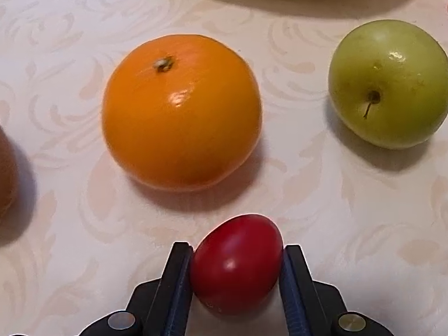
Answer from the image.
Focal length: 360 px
If you index the photo as a matrix with rows counted from the top, does the small red fruit at x=235, y=265 sit in an earlier row than the green apple at x=390, y=78? no
Suppose the image is rotated 180 degrees. Which of the orange at x=183, y=109 or the small red fruit at x=235, y=265 would end up nearer the top edge? the small red fruit
If the camera swivels sideways, in which direction, right or left, does the green apple at x=390, y=78 get centred before it is lost? right
Which border of the frame, right or left, lies furthest from the green apple at x=390, y=78? left
